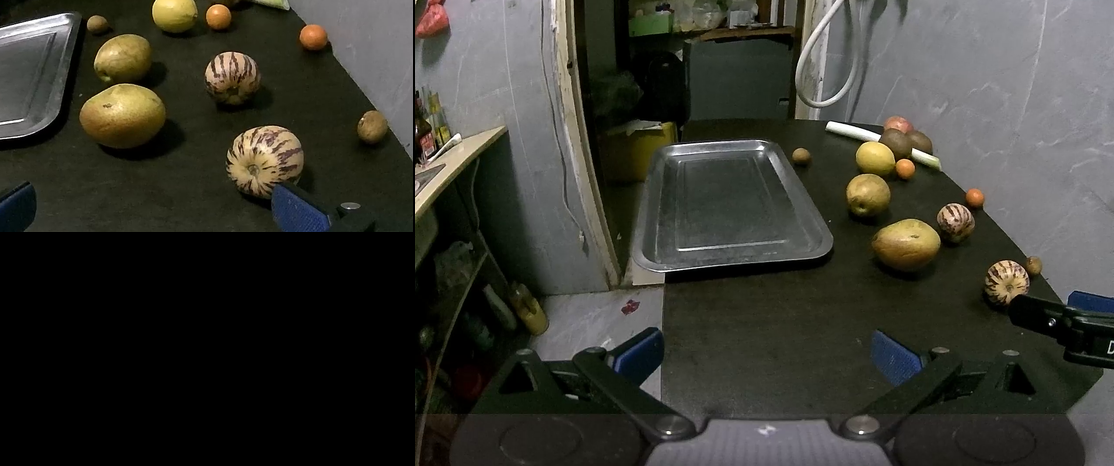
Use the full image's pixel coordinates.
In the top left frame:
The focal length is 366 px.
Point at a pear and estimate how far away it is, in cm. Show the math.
Pixel: (123, 58)
Endpoints: (94, 59), (151, 59)
Size in the image = 151 - 94 = 57 px
Physical size ≈ 5.9 cm
Distance from the camera = focal length · physical size / size in the image = 366 · 5.9 / 57 = 37.9 cm
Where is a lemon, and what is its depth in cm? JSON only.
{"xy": [174, 12], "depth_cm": 44.9}
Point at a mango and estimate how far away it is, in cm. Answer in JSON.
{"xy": [122, 115], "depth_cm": 28.2}
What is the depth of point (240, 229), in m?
0.233
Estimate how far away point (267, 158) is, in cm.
22.3
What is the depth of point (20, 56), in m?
0.503
